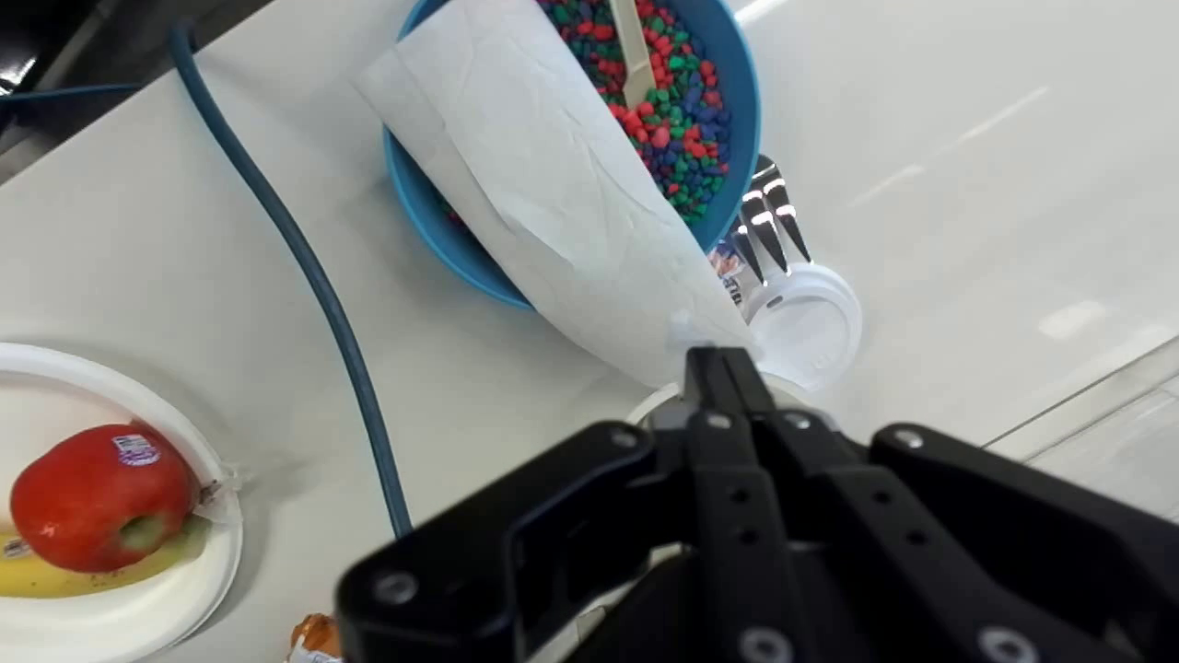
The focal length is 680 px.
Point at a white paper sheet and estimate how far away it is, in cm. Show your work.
Pixel: (481, 93)
Endpoints: (495, 259), (633, 151)
Apparent span = sqrt((633 - 495)^2 + (259 - 151)^2) = 175 px
Physical span ≈ 8.2 cm
Distance = focal length * physical span / apparent span = 680 * 8.2 / 175 = 31.9 cm
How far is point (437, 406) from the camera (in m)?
0.423
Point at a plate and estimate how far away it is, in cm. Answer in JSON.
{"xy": [63, 394], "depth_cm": 38.6}
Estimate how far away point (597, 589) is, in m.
0.118
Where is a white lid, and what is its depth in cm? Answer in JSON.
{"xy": [804, 314], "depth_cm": 41.3}
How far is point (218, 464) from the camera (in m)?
0.397
